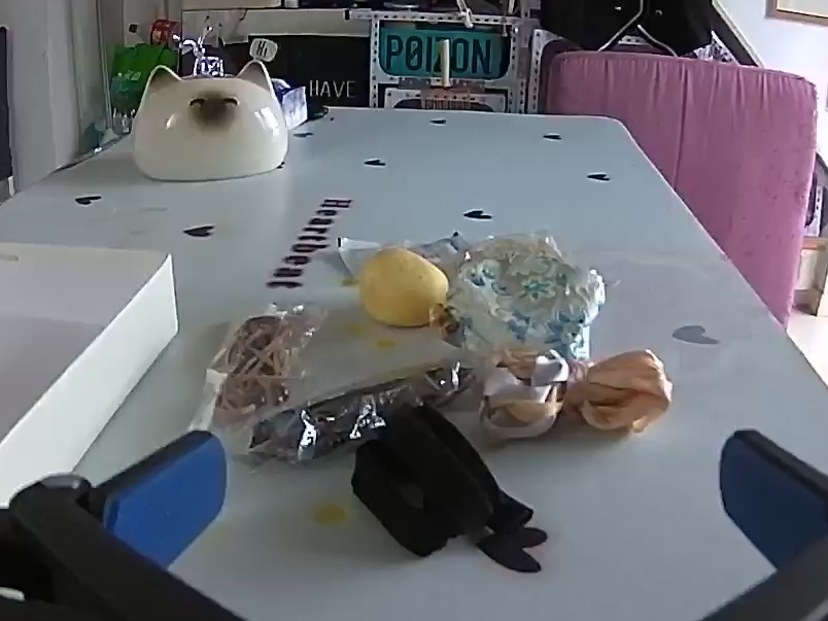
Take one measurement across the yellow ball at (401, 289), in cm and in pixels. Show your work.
Physical size ≈ 4.7 cm
Opposite edges: (384, 323), (418, 256)
Size in the image = sqrt((418 - 384)^2 + (323 - 256)^2) = 75 px
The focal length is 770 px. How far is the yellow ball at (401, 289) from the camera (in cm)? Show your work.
Depth = focal length * physical size / size in the image = 770 * 4.7 / 75 = 48.3 cm
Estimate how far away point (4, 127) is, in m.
1.973
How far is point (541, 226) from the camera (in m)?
0.688
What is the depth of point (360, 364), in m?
0.434
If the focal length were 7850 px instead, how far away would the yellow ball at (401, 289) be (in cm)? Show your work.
Depth = focal length * physical size / size in the image = 7850 * 4.7 / 75 = 491.9 cm
